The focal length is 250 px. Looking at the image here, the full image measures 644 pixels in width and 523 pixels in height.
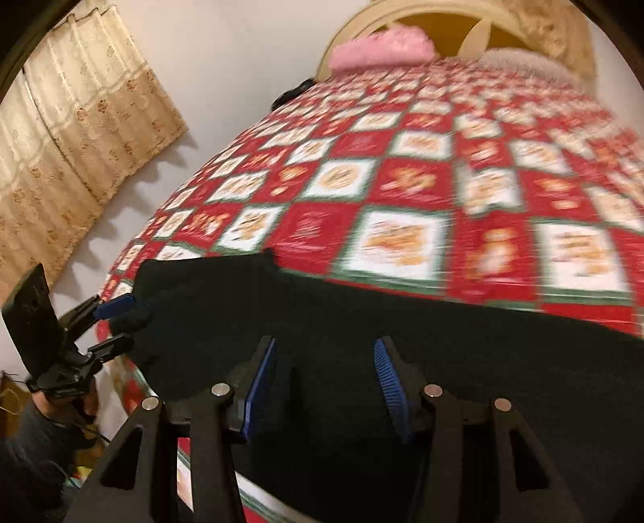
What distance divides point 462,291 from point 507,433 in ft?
0.411

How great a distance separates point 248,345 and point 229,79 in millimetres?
2047

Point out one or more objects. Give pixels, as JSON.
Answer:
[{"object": "curtain", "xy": [71, 160]}]

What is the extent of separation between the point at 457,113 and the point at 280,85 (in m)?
1.914

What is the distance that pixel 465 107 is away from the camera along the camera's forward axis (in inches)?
14.01

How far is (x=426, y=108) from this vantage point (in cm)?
38.2

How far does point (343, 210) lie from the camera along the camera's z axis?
256 millimetres

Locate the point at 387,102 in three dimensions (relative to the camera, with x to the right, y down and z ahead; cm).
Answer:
(14.8, -41.3, 46.5)

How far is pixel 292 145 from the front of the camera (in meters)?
0.449

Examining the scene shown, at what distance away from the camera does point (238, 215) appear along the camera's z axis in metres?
0.340

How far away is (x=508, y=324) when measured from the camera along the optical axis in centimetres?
11.7

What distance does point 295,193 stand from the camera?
314 millimetres

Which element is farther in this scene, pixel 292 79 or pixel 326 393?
pixel 292 79

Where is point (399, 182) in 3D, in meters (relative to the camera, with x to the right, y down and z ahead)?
(0.084, -0.106, 0.255)

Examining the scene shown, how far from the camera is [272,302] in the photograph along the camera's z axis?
0.646 ft

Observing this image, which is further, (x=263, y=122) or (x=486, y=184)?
(x=263, y=122)

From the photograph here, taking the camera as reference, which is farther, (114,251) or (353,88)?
(114,251)

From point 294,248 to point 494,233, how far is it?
0.190 m
